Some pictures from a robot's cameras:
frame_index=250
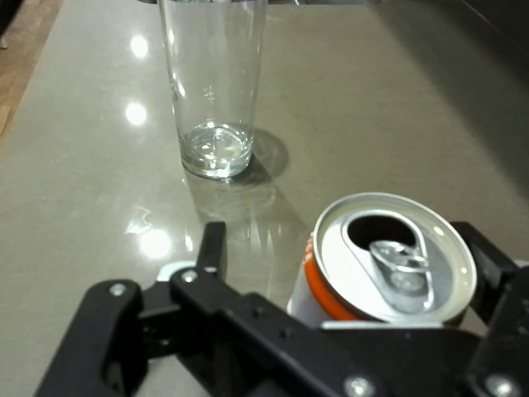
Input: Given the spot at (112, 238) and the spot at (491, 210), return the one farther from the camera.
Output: spot at (491, 210)
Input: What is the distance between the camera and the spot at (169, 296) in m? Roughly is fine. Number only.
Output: 0.11
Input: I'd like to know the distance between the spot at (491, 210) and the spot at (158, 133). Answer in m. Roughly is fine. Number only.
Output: 0.30
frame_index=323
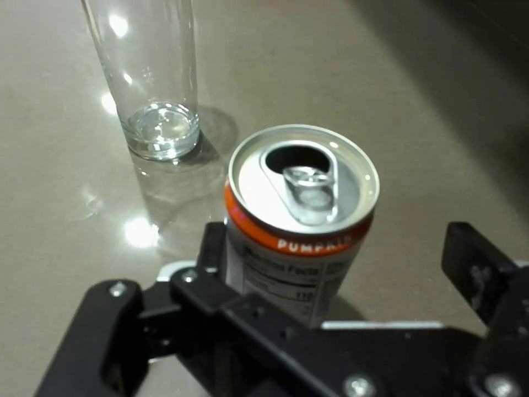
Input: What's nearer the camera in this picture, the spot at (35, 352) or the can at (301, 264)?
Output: can at (301, 264)
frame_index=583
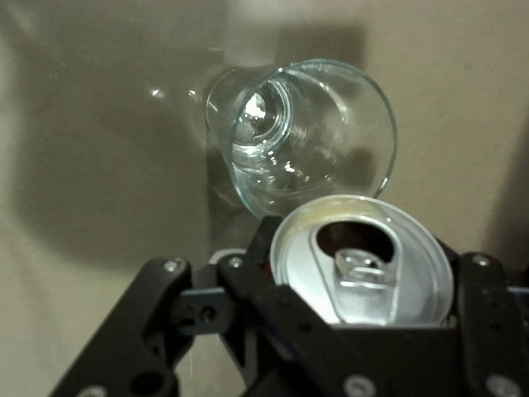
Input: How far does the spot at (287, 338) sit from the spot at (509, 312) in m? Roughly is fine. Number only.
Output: 0.05
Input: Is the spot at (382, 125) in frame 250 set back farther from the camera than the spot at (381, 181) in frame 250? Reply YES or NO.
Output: YES
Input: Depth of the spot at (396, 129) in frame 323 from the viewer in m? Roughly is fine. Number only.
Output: 0.38
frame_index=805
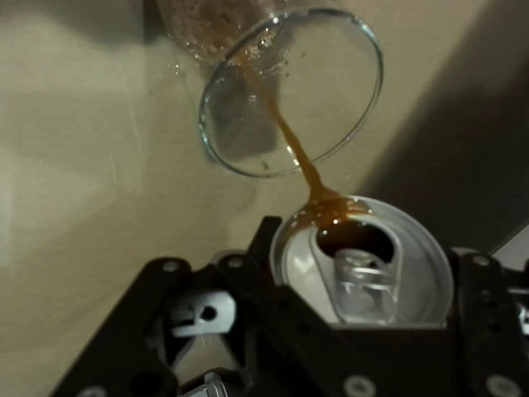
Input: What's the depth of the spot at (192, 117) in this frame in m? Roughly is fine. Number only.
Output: 0.33
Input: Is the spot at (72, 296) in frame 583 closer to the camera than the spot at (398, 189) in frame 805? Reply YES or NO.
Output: YES
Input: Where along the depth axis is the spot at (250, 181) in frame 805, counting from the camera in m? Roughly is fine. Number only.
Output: 0.42
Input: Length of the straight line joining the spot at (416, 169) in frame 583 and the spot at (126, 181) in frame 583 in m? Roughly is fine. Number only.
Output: 0.25
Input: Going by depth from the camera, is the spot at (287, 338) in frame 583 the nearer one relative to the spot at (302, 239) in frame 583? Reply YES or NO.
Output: YES
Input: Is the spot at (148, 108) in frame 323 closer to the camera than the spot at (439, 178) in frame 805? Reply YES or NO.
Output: YES
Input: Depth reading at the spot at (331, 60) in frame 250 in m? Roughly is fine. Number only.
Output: 0.50
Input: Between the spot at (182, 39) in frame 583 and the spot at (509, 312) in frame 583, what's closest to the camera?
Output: spot at (509, 312) in frame 583
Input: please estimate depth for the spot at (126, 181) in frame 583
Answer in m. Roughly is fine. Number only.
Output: 0.31
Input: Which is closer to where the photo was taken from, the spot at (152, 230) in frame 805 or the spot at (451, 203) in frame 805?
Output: spot at (152, 230) in frame 805
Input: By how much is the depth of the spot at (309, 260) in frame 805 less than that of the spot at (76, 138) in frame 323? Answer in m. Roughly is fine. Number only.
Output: 0.20
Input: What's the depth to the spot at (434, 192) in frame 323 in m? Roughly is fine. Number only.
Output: 0.33
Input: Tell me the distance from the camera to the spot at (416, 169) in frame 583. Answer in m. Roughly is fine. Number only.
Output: 0.36
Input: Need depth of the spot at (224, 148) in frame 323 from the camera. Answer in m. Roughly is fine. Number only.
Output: 0.35
